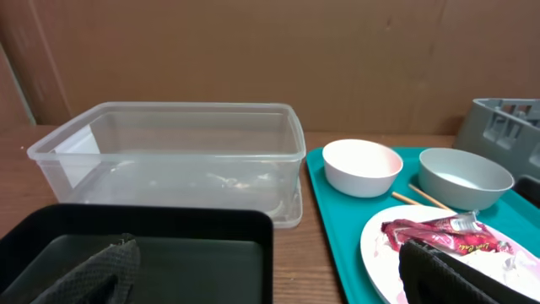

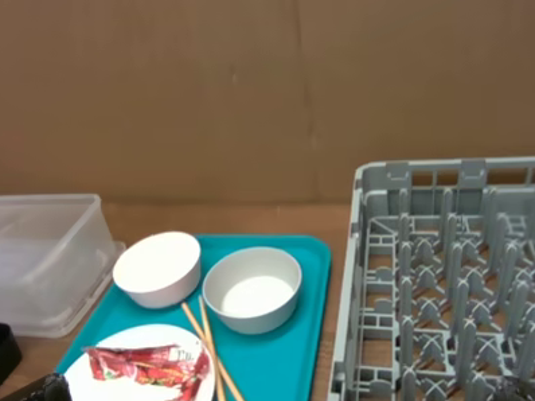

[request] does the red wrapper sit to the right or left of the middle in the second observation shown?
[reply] left
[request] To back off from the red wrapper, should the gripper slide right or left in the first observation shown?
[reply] left
